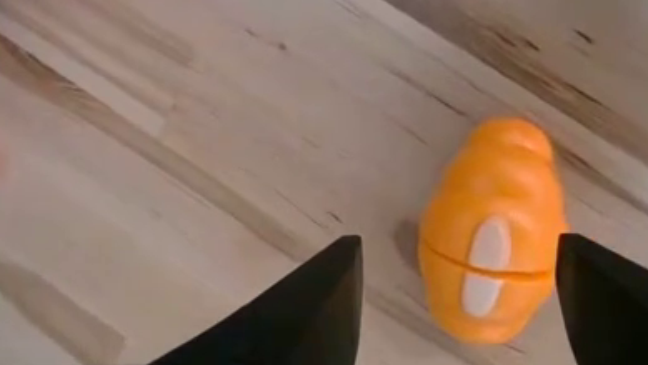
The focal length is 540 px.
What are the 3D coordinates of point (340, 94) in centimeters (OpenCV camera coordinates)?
(0.6, -2.9, 17.9)

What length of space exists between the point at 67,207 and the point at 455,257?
170mm

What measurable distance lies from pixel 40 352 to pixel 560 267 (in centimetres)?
25.8

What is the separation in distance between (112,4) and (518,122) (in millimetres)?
148

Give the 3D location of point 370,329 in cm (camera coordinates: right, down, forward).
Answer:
(1.8, 5.5, 20.3)

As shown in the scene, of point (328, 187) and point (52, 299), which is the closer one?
point (328, 187)

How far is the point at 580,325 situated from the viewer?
0.09 m

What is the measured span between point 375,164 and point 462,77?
0.136 feet

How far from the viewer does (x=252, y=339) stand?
68mm

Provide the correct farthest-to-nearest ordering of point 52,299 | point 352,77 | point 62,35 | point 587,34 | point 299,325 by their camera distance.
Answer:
point 52,299 → point 62,35 → point 352,77 → point 587,34 → point 299,325

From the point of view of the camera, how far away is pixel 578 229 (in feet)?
0.53

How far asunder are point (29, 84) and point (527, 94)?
190mm

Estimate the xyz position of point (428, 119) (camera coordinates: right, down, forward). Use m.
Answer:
(0.034, -0.020, 0.170)

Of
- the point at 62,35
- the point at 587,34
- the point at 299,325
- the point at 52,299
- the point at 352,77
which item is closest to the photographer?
the point at 299,325

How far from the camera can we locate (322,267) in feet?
0.30

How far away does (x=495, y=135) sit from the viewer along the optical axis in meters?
0.15

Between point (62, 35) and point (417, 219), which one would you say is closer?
point (417, 219)

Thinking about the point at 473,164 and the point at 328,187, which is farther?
the point at 328,187

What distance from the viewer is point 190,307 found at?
0.23m

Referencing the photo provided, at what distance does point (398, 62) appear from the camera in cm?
16.8

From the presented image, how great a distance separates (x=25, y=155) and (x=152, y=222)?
6.2 cm

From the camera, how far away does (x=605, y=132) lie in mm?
149

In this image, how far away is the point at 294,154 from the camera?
7.60 inches
